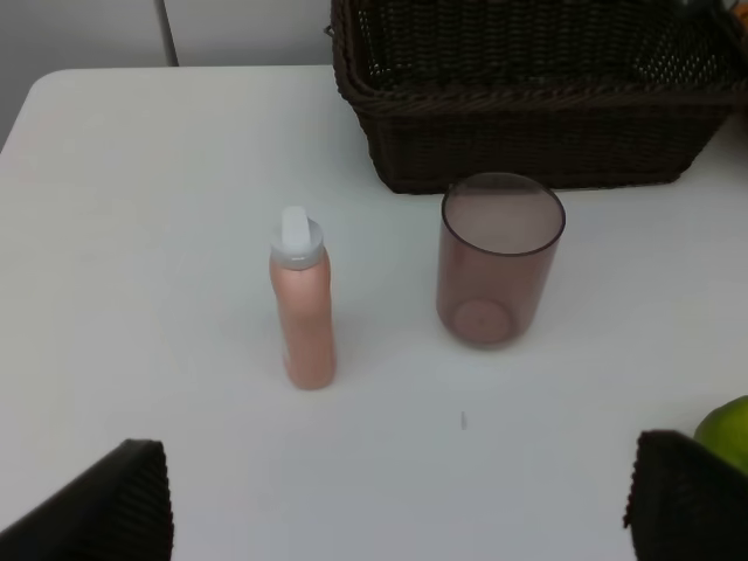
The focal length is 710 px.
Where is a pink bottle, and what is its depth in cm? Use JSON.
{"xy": [304, 302], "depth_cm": 38.0}
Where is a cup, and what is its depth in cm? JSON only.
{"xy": [499, 258], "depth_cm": 38.2}
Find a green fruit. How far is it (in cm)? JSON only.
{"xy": [727, 427], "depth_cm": 36.5}
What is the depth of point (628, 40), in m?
0.630
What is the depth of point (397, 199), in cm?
55.3
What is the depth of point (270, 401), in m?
0.435
